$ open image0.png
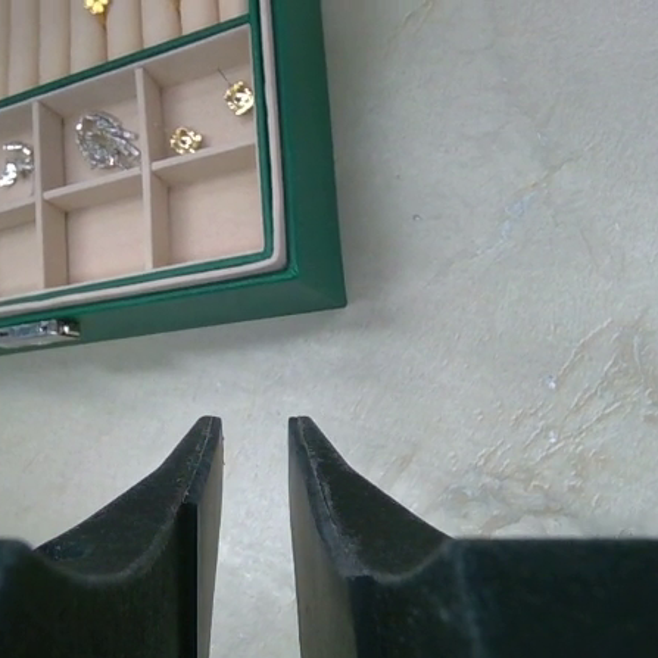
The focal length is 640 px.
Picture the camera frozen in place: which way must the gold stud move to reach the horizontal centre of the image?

right

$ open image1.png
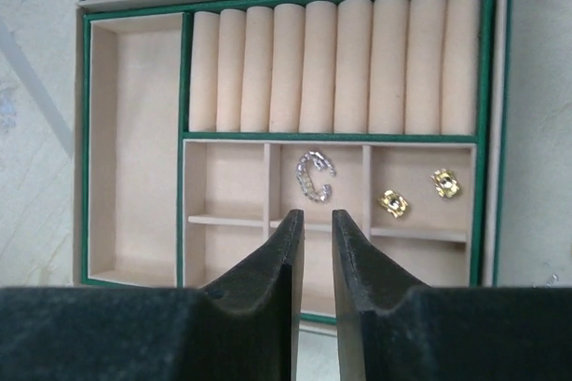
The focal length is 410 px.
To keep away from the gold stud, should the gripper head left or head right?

left

